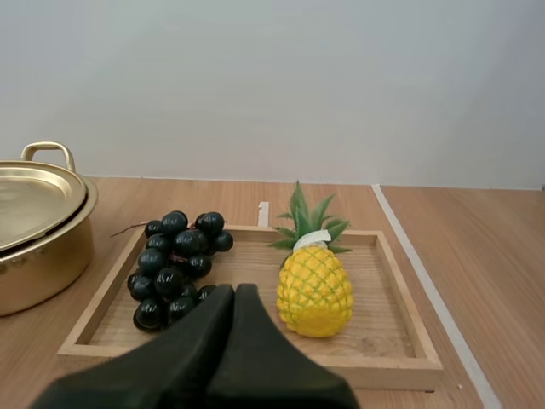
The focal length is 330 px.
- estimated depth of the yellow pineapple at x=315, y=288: 228 millimetres
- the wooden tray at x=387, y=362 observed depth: 222 millimetres
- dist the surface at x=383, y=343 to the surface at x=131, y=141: 409 millimetres
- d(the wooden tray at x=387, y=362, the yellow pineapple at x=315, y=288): 69 millimetres
